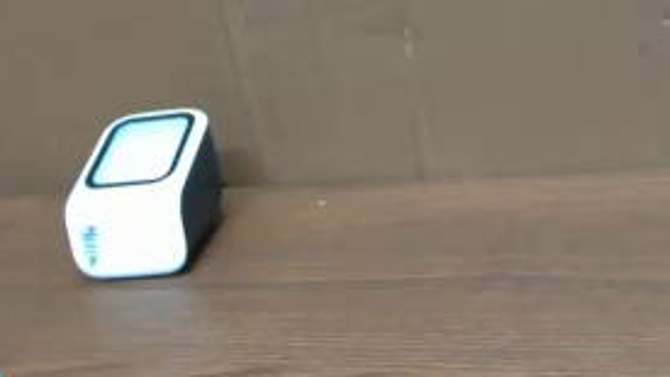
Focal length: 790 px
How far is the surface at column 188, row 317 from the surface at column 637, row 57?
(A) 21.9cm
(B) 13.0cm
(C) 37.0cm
(C) 37.0cm
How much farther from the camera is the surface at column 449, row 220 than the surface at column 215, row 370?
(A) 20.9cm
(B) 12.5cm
(B) 12.5cm
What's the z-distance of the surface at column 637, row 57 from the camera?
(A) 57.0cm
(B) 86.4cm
(A) 57.0cm
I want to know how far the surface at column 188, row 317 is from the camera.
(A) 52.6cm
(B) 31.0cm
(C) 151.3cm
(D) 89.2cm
(A) 52.6cm
